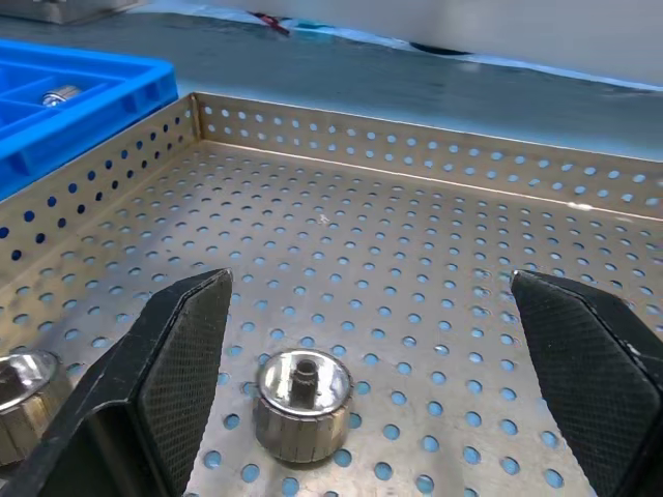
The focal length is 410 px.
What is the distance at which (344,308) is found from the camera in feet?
0.679

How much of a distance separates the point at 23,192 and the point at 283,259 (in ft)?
0.445

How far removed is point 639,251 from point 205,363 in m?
0.278

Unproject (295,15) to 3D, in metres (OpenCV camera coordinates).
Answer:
(-0.042, -0.348, 0.601)

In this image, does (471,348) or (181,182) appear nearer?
(471,348)

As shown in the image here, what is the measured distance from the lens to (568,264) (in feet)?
0.784

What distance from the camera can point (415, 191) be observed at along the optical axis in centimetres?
29.5

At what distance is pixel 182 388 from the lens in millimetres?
70

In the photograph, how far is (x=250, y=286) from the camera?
0.216 m

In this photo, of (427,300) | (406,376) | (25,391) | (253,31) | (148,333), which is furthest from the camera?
(253,31)

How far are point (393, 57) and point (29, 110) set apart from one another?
420 millimetres

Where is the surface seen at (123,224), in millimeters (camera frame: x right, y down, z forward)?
(-124, -16, 252)

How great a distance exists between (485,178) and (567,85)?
28.3 centimetres

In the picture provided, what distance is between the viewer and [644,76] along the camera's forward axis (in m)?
0.466

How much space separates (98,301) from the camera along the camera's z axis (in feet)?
0.669

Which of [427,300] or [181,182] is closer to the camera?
[427,300]

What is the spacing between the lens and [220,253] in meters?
0.236

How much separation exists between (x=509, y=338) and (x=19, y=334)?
0.228 meters

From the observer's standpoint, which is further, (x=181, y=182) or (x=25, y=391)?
(x=181, y=182)

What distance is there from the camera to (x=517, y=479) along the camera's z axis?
0.479 ft

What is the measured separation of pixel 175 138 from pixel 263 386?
23.3 cm

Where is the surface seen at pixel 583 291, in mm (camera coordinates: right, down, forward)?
(51, 8, 79)

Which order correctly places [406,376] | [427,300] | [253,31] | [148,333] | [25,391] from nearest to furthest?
[148,333] → [25,391] → [406,376] → [427,300] → [253,31]
